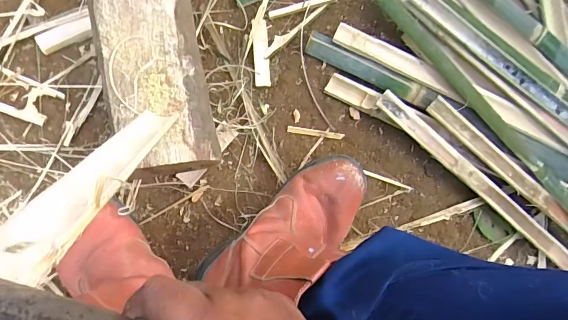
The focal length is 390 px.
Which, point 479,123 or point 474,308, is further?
point 479,123

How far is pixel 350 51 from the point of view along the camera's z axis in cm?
63.1

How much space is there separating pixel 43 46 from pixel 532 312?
0.692 meters

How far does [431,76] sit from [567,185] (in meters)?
0.278

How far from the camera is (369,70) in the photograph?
2.044ft

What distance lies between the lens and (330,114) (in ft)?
2.074

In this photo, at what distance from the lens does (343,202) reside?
56.7 centimetres

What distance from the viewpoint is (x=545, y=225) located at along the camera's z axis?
64.2cm

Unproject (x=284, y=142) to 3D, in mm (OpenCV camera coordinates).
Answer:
(0, -28, 628)

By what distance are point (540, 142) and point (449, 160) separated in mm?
151

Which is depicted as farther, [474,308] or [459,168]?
[459,168]

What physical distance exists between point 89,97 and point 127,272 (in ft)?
0.903

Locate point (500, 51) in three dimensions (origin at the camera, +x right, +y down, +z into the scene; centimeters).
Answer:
(34.8, -17.4, 63.2)

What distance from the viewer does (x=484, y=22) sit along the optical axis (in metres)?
0.635

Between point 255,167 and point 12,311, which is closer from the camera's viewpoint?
point 12,311

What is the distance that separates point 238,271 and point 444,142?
373 millimetres

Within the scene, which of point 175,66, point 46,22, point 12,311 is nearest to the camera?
point 12,311

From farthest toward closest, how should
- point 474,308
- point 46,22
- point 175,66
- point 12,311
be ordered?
point 46,22 → point 175,66 → point 474,308 → point 12,311

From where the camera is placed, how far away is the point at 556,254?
63.6 centimetres

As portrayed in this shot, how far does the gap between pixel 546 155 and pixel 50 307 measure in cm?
69.4

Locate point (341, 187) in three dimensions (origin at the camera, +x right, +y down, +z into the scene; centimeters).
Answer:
(8.2, 3.9, 55.8)

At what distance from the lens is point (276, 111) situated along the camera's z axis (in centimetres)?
62.5

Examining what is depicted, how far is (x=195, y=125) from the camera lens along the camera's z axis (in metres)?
0.484
